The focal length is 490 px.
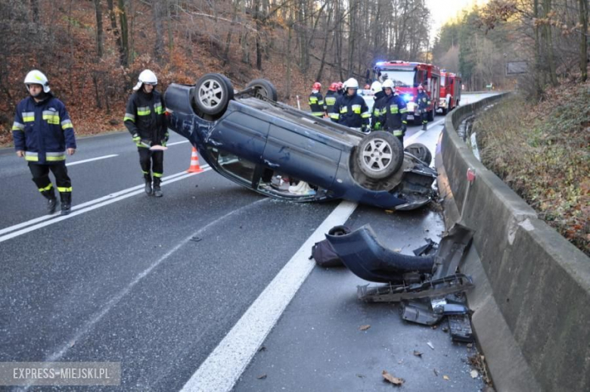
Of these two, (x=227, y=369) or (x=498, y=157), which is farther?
(x=498, y=157)

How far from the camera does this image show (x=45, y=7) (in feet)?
61.3

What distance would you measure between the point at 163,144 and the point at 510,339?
578 centimetres

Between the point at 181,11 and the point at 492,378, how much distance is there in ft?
86.1

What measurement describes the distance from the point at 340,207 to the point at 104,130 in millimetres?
12461

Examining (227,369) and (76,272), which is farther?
(76,272)

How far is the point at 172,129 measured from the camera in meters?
7.11

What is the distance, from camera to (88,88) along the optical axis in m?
18.9

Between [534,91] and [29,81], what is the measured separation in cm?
1579

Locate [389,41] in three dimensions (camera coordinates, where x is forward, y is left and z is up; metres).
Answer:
(65.56, -12.76, 20.79)

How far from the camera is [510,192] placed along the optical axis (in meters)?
3.71

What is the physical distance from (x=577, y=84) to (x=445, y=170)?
24.8ft

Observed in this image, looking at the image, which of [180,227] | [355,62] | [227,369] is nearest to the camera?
[227,369]

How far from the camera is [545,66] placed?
1554cm

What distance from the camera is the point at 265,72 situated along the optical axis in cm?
3469

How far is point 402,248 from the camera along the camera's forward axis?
505 centimetres

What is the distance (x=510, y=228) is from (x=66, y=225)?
15.3 feet

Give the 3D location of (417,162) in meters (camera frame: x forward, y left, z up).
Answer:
(6.64, -1.66, 0.46)

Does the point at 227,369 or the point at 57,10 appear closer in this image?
the point at 227,369

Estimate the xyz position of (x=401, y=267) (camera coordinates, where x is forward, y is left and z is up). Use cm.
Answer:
(373, -81, -55)

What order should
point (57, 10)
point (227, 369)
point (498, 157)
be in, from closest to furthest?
point (227, 369), point (498, 157), point (57, 10)

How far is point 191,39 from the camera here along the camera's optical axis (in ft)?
107

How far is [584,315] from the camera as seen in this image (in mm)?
1950
